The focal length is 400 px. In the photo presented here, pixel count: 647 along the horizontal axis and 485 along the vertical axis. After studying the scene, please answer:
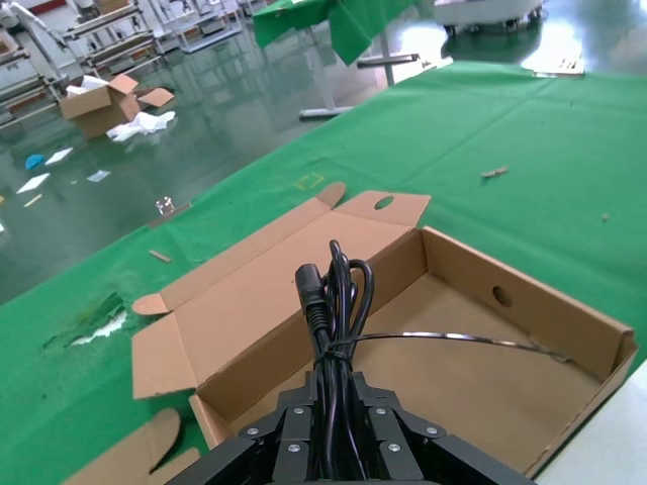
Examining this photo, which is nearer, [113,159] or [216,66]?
[113,159]

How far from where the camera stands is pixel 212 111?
3636 millimetres

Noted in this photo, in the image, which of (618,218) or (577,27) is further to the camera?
(577,27)

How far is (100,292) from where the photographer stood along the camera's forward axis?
1.743 feet

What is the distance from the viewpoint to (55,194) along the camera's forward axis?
3.174 m

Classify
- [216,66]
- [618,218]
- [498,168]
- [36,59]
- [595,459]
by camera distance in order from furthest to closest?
1. [36,59]
2. [216,66]
3. [498,168]
4. [618,218]
5. [595,459]

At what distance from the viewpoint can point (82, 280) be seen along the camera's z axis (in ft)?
1.860

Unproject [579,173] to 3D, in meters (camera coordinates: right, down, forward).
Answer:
(0.293, -0.076, 0.444)

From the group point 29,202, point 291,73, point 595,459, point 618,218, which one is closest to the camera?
point 595,459

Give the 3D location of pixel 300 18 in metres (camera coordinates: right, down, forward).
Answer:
(-0.108, -1.196, 2.121)

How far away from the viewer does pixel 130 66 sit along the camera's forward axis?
6.215m

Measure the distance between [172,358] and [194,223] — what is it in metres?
0.286

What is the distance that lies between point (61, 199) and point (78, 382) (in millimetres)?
3217

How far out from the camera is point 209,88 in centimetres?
424.0

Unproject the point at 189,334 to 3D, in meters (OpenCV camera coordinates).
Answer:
(-0.129, 0.092, 0.388)

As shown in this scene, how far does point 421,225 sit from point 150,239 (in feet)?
1.320

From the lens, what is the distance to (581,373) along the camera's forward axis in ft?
0.898

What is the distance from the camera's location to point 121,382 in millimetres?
398

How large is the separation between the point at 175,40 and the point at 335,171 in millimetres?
7152

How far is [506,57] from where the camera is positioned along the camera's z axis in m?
2.695

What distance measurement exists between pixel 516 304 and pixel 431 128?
1.263 ft

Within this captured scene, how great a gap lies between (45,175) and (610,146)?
427.7 cm

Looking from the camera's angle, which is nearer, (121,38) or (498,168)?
(498,168)
